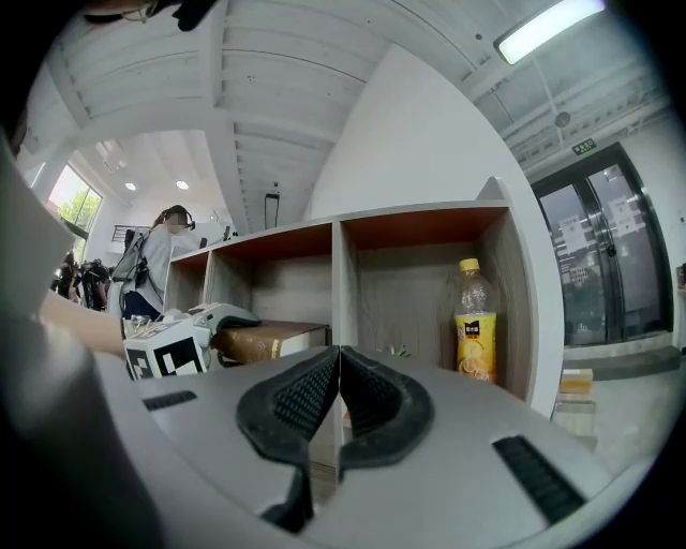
pixel (338,165) camera range: 1306 mm.
true distance pixel (456,307) to pixel (303,189): 2609 mm.
pixel (459,295) depth value: 222 mm.
